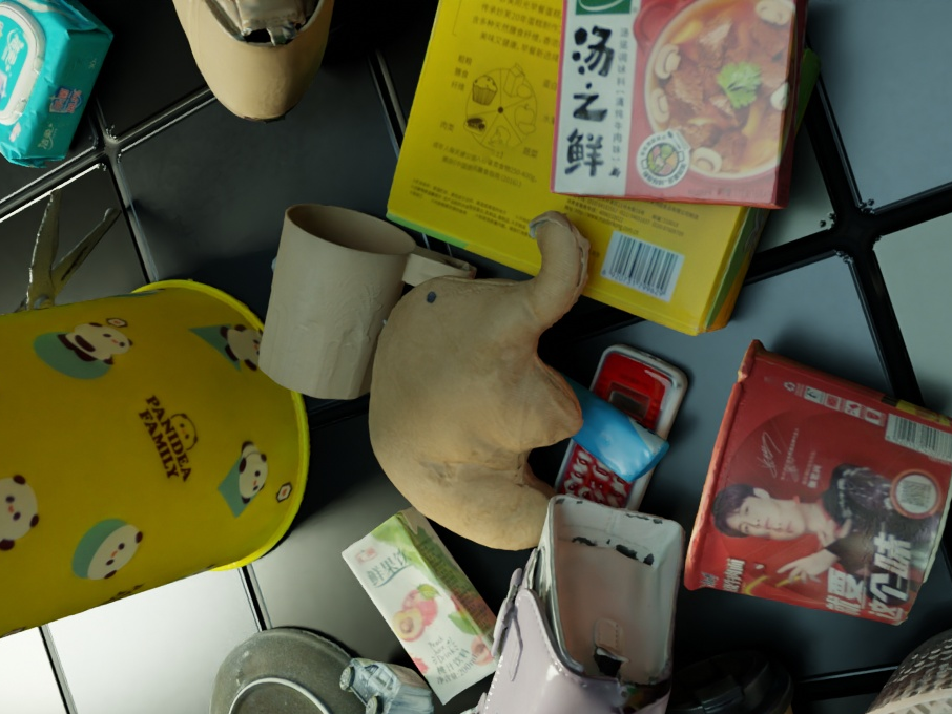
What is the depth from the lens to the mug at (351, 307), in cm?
62.5
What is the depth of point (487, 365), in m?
0.517
